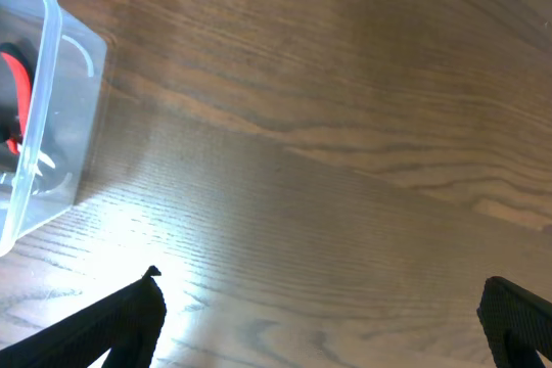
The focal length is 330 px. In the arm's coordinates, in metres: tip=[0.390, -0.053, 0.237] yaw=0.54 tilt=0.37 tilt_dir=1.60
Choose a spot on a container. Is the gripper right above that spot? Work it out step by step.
Container: pixel (75, 83)
Where the gripper would land: (274, 190)
Error right in the picture ≈ -0.175 m
Error up in the picture ≈ 0.100 m
Picture right, in the arm's axes = (cos(yaw), sin(yaw)) = (cos(0.54), sin(0.54)) = (0.858, 0.514)
Picture up, in the arm's axes = (-sin(yaw), cos(yaw)) = (-0.514, 0.858)
Move = error right × picture right + error up × picture up = -0.175 × (0.858, 0.514) + 0.100 × (-0.514, 0.858) = (-0.202, -0.004) m
Target = tip + move = (0.390, -0.053) + (-0.202, -0.004) = (0.188, -0.057) m
Length of the move = √((-0.202)² + (-0.004)²) = 0.202 m
Lined up (within 0.02 m)? 0.202 ≥ 0.02, so no
